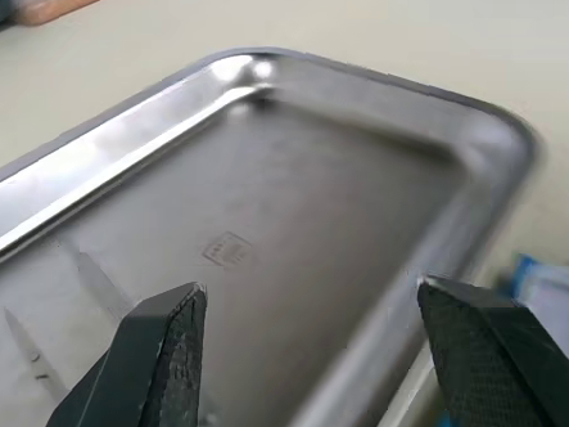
Which of the surface at (447, 185) and the surface at (165, 422) is at the greater distance from the camera? Answer in JSON.
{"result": "surface at (447, 185)"}
How far is it from the surface at (179, 390) over to the surface at (434, 326)? Give it in cm. Round it. Answer in JSON.
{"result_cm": 5}
depth of the surface at (179, 390)
Give it in cm. Round it. Answer in JSON.
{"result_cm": 7}
For this image, determine the depth of the surface at (87, 142). Give it in cm. Round it. Answer in JSON.
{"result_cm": 27}
the surface at (122, 232) further from lens than the surface at (138, 367)
Answer in JSON.
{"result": true}
depth from camera for the surface at (434, 326)
Give it in cm. Round it. Answer in JSON.
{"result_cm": 10}
distance the surface at (122, 232) and the surface at (87, 142)
Give it in cm. Round it. Answer in JSON.
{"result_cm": 5}
